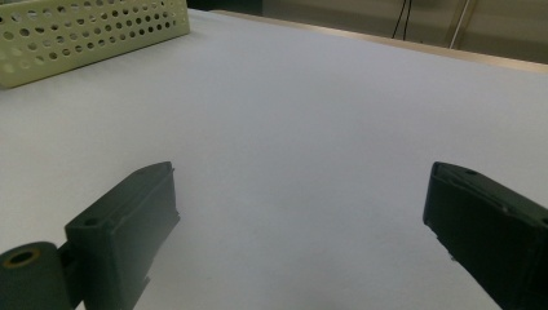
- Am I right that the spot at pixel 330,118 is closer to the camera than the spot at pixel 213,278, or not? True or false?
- False
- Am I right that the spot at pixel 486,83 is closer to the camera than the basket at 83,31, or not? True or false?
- True
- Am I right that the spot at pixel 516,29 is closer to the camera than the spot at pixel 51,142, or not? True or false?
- False
